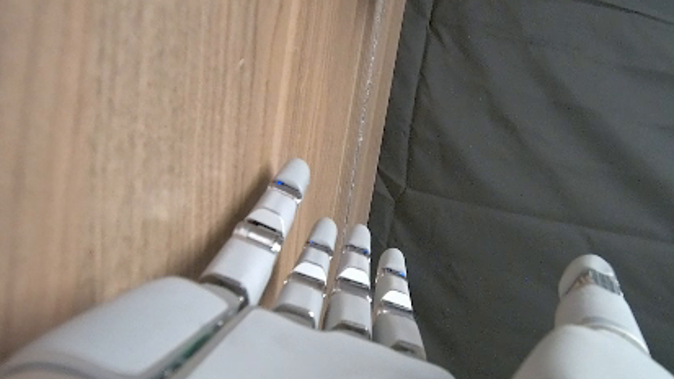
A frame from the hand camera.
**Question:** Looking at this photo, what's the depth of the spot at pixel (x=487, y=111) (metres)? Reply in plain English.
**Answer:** Relative to the camera, the spot at pixel (x=487, y=111) sits at a depth of 0.680 m.

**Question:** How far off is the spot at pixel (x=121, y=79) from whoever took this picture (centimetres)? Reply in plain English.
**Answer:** The spot at pixel (x=121, y=79) sits 10.0 cm from the camera.

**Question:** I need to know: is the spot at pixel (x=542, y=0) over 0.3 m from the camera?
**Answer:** yes

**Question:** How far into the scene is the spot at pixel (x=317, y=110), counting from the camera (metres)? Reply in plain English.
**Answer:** The spot at pixel (x=317, y=110) has a depth from the camera of 0.260 m.

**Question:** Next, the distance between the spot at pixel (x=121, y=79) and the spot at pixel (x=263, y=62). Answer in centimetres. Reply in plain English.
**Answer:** From the spot at pixel (x=121, y=79) to the spot at pixel (x=263, y=62) it is 7.9 cm.

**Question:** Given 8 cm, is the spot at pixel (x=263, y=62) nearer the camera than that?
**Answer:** no

